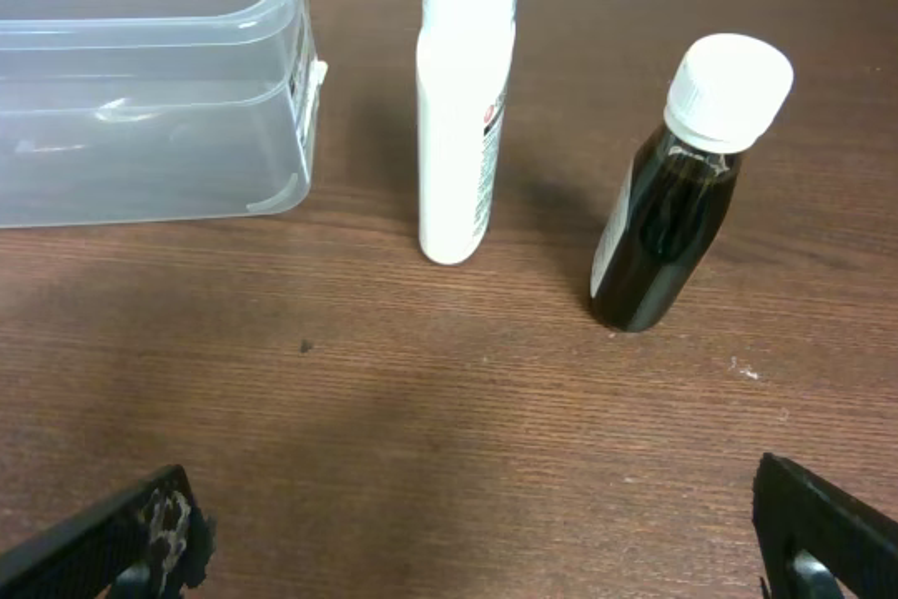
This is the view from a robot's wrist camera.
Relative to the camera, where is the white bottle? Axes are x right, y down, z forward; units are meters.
(0.009, -0.076, 0.167)
